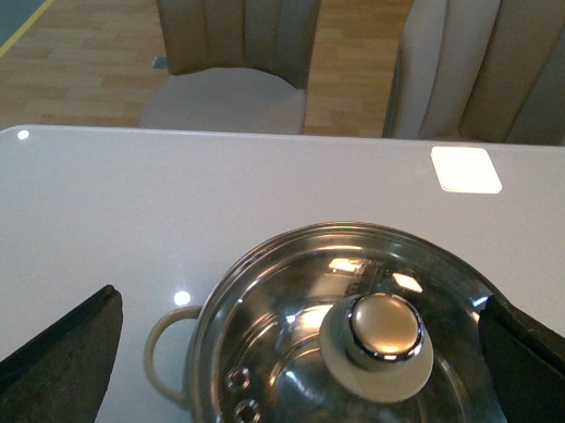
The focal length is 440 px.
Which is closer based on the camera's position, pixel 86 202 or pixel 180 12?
pixel 86 202

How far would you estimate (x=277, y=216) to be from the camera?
58.8 centimetres

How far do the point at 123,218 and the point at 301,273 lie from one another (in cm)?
32.3

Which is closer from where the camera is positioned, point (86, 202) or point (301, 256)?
point (301, 256)

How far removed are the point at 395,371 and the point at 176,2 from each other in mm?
1231

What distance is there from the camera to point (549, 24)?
0.949m

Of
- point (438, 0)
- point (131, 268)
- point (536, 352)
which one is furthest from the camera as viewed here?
point (438, 0)

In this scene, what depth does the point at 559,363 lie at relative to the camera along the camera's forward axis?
0.079 metres

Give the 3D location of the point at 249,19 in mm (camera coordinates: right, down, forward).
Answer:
(-96, -562, 1264)

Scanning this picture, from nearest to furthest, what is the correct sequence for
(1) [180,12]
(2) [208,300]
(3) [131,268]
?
(2) [208,300] < (3) [131,268] < (1) [180,12]

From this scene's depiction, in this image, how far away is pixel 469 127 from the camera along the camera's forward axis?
1137 mm

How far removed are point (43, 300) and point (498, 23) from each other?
1.029m

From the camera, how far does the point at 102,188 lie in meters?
0.610

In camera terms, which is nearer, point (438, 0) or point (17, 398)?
point (17, 398)

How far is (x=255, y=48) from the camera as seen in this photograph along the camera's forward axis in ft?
4.380

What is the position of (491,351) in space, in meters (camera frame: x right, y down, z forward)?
(0.046, 0.031, 0.098)

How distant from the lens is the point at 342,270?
358 millimetres

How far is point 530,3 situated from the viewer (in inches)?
36.92

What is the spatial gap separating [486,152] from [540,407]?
2.274 feet

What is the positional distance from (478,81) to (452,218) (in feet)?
1.968

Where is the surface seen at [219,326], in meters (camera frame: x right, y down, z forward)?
(-0.046, 0.083, 0.312)

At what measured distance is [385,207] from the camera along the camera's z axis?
2.005 feet

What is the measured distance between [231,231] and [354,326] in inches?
13.07
